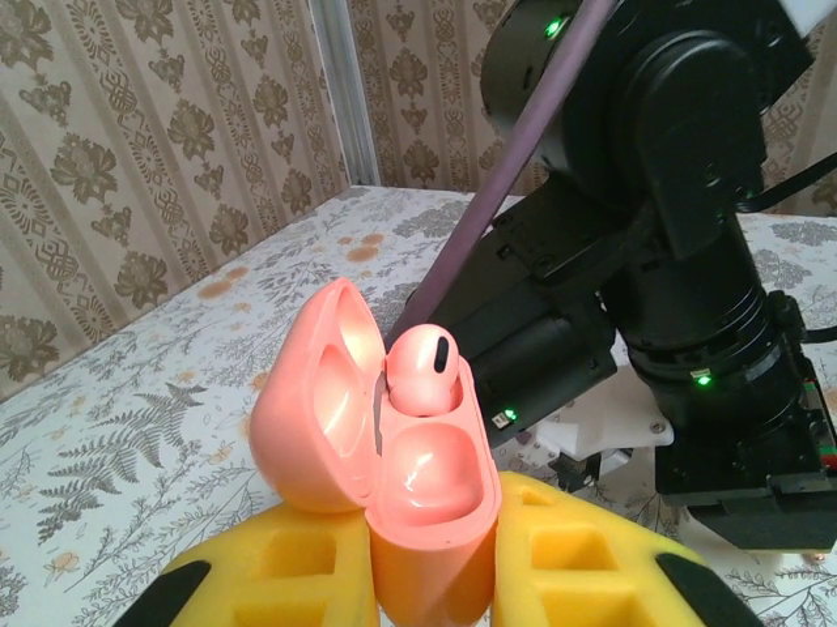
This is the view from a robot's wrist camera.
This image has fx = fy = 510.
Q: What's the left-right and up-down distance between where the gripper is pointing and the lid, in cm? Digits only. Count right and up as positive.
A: (-1.6, +3.0)
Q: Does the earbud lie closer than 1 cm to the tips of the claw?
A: no
